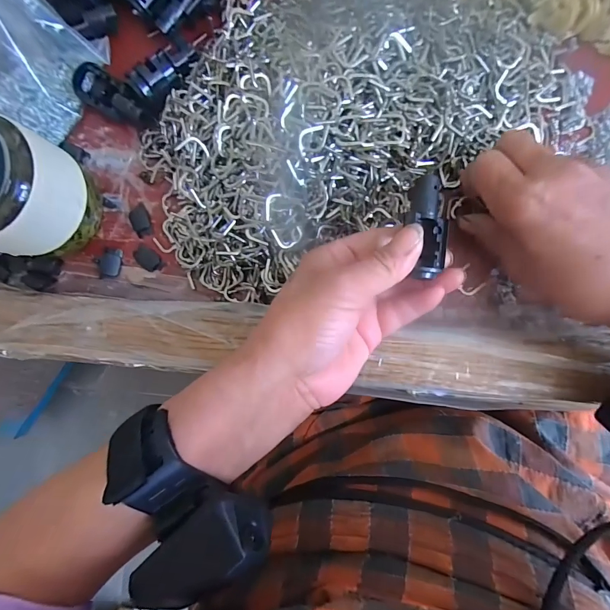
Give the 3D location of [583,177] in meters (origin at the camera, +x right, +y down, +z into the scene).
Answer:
(0.132, -0.060, 0.169)

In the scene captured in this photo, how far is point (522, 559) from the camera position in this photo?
0.22 metres

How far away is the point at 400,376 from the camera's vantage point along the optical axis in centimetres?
22.4

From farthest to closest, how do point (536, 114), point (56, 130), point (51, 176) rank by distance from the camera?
point (56, 130), point (536, 114), point (51, 176)

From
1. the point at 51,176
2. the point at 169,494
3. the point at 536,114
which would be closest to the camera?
the point at 169,494

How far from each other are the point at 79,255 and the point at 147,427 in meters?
0.16

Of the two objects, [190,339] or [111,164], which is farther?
[111,164]

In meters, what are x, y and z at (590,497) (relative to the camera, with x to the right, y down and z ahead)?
(0.211, 0.142, 0.264)

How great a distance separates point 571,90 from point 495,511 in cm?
28.4

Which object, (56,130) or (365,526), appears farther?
(56,130)

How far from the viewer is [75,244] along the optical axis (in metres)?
0.26

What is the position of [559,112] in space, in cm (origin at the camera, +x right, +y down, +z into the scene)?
(16.7, -12.6, 23.4)

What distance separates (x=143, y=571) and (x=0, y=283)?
0.23m

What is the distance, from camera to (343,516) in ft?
0.79

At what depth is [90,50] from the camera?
25.3 centimetres

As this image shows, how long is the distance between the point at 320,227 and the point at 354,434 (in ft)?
0.62

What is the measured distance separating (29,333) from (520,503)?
37.1 cm

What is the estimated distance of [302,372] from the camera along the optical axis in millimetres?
165

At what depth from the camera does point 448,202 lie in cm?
24.0

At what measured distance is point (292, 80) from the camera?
206 mm

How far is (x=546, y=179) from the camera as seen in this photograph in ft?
0.56

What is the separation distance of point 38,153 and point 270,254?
0.15 m

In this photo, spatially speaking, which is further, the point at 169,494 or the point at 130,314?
the point at 130,314
